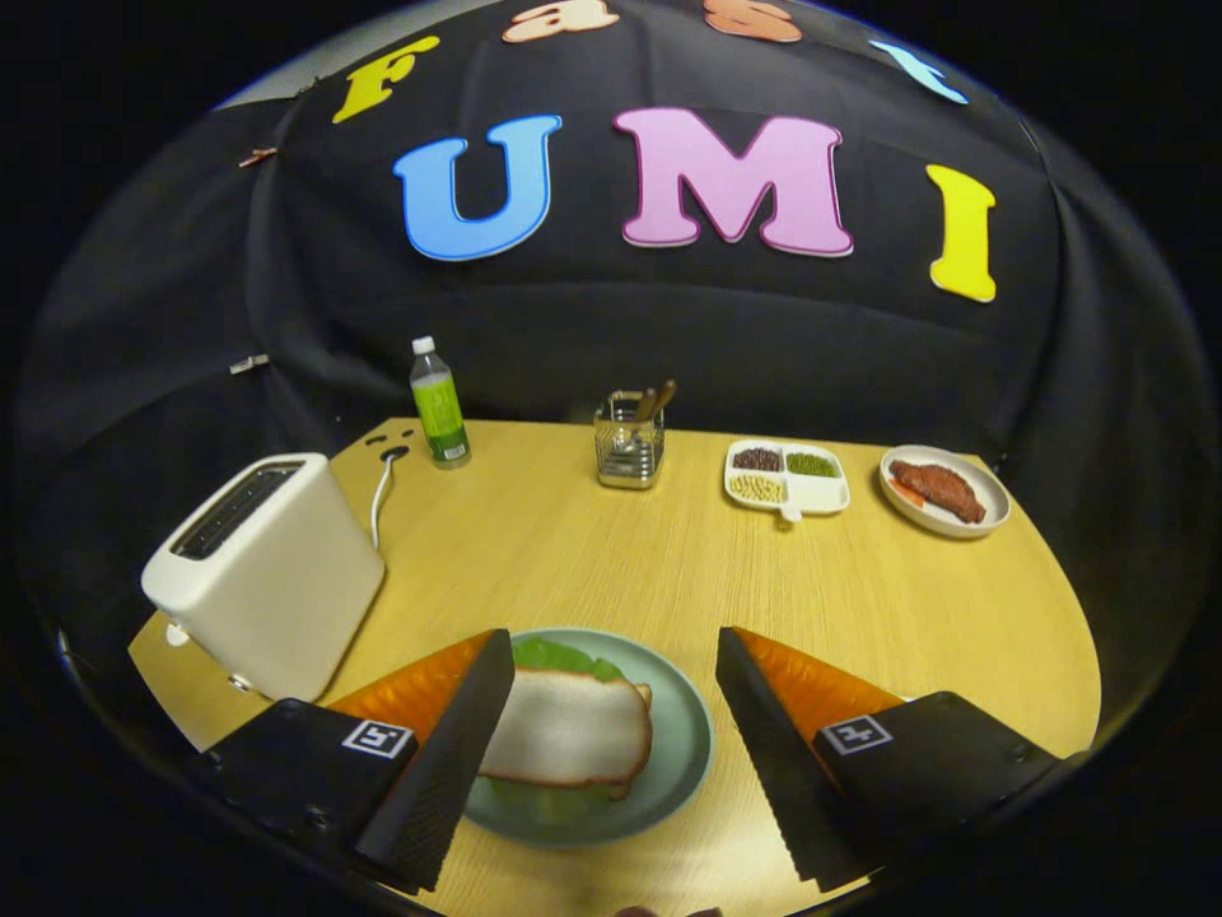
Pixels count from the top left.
At a 10cm opening, is the metal utensil holder at (630, 443) narrow enough for the gripper fingers?
[A] No
[B] Yes
=> B
Moving the green-grey plate at (679, 745) so it sits at the metal utensil holder at (630, 443): farther from the camera, or closer to the camera?
[A] farther
[B] closer
=> A
State whether the green-labelled bottle lies to the right or left of the metal utensil holder at (630, 443) as seen in the image.
[A] right
[B] left
=> B
Which way, left or right, should the green-grey plate at (679, 745) be dragged across the image to reach the green-labelled bottle?
[A] right
[B] left
=> B
